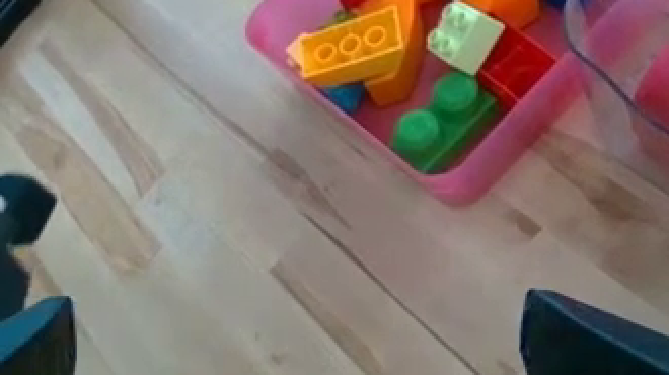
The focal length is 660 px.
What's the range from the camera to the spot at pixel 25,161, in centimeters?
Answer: 56.9 centimeters.
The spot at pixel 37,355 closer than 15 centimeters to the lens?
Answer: Yes.
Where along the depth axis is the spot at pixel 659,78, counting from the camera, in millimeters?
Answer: 325 millimeters.
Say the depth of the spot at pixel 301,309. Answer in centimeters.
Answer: 42.2 centimeters.
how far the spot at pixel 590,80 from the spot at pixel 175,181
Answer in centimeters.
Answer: 29.1 centimeters.
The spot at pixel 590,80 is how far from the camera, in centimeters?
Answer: 37.6 centimeters.
